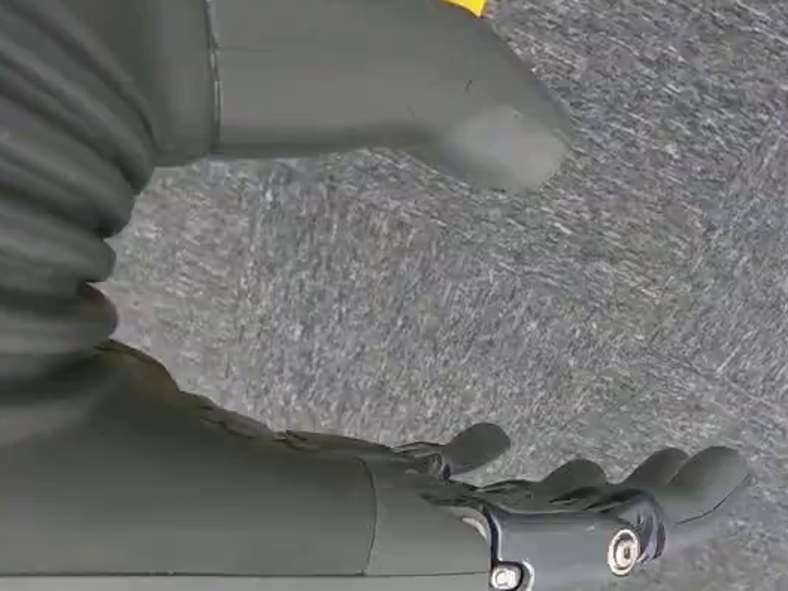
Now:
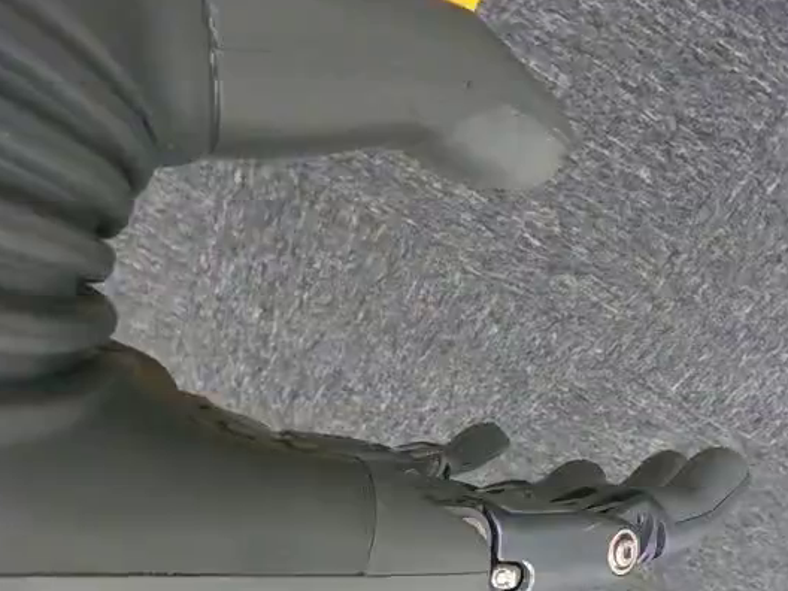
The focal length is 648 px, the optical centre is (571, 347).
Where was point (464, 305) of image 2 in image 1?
[501, 302]
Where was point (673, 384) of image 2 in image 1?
[720, 364]
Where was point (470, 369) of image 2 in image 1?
[513, 367]
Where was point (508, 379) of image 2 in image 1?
[550, 375]
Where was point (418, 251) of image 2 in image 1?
[450, 252]
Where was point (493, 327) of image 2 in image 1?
[531, 323]
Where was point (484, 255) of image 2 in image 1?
[516, 250]
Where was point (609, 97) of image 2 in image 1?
[629, 74]
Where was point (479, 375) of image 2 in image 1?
[521, 372]
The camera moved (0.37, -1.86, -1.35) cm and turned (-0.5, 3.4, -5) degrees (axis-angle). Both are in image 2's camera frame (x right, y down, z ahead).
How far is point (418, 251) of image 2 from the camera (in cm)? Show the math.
In image 1: (450, 252)
Lens distortion: small
Corrected for the turn = (450, 252) rotated by (0.5, -3.4, 5) degrees = (419, 233)
Shift in y = 233 - 251 = -18 px
Pixels from centre = 233 - 347 = -114 px
Depth = (focal length · move down - pixels from centre · move ahead) / shift = (648 · (-1.86) - (-114) · (-1.35)) / (-18) = (-1205.28 - 153.9) / (-18) = -1359.18 / (-18) = 75.5 cm
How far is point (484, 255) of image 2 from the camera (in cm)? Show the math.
In image 1: (516, 250)
Lens distortion: small
Corrected for the turn = (516, 250) rotated by (0.5, -3.4, 5) degrees = (486, 237)
Shift in y = 237 - 255 = -18 px
Pixels from centre = 237 - 347 = -110 px
Depth = (focal length · move down - pixels from centre · move ahead) / shift = (648 · (-1.86) - (-110) · (-1.35)) / (-18) = (-1205.28 - 148.5) / (-18) = -1353.78 / (-18) = 75.2 cm
